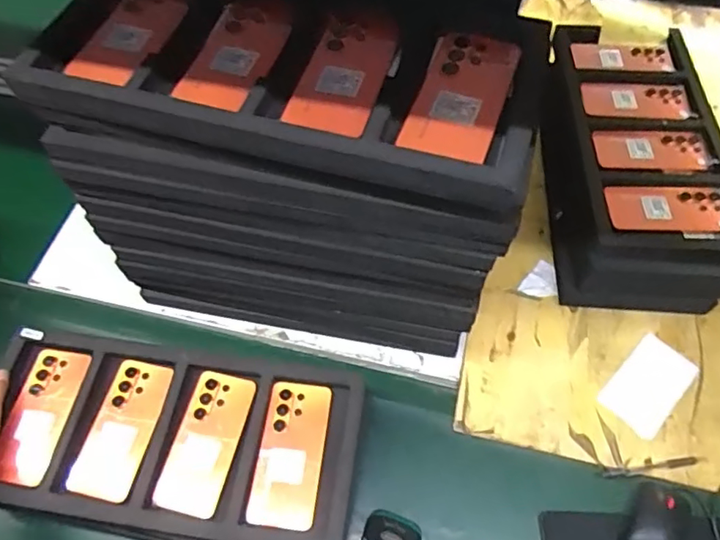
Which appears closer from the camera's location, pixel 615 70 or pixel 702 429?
pixel 702 429

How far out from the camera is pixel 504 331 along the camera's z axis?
2.674 ft

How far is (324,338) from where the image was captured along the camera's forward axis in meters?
0.813

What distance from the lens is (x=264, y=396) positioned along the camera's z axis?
0.695 metres

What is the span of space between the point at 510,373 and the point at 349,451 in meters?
0.275

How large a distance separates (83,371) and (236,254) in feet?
0.928

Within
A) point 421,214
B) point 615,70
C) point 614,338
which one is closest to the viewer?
point 421,214

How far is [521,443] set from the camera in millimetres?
732

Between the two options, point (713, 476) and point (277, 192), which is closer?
point (277, 192)

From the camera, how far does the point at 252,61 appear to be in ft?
1.774

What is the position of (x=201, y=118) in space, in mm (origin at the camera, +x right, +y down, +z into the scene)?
(-142, -135, 483)

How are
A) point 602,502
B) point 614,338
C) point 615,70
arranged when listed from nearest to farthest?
point 602,502 → point 614,338 → point 615,70

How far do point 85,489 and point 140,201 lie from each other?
1.162ft

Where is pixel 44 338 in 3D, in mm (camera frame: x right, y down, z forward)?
(-432, 94, 733)

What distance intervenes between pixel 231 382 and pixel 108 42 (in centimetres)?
41.8

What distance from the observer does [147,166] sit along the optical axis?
54.8 cm

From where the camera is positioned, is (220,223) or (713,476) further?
(713,476)

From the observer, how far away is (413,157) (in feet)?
1.482

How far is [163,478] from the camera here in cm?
65.1

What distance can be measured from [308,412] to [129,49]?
1.507ft

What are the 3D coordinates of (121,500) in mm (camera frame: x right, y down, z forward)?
(-287, 278, 644)

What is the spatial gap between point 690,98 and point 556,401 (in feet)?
1.790

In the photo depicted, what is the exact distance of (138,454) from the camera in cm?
67.3
